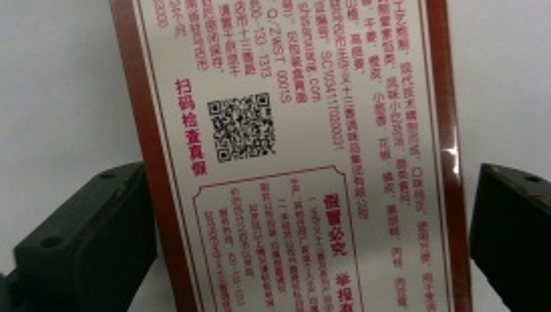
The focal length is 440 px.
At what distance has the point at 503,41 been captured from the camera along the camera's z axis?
0.333 feet

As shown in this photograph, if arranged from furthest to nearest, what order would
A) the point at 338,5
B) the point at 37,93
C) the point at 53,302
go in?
the point at 37,93, the point at 338,5, the point at 53,302

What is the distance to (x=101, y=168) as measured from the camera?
0.345 ft

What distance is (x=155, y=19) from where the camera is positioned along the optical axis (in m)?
0.068

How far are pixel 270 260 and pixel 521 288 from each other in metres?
0.046

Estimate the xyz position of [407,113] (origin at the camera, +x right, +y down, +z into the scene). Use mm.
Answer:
(24, -8, 80)

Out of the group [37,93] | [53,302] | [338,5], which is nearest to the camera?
[53,302]

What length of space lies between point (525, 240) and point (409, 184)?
2.2cm

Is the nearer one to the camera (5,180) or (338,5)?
(338,5)

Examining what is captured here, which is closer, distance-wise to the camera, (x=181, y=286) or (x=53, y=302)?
(x=53, y=302)

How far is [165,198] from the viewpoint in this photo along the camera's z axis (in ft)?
0.246

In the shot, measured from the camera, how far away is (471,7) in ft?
0.329

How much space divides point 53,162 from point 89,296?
5.5 centimetres

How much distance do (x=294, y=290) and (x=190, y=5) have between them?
0.057 meters

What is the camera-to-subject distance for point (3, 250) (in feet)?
0.356

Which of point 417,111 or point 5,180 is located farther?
point 5,180

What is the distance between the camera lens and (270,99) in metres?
0.079

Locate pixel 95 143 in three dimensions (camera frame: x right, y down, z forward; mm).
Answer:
(-43, -3, 104)

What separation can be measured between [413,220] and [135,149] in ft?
0.214

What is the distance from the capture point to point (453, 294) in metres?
0.082

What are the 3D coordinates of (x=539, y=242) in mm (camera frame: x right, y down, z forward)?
(44, 14, 72)

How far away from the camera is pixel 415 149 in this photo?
0.081 meters
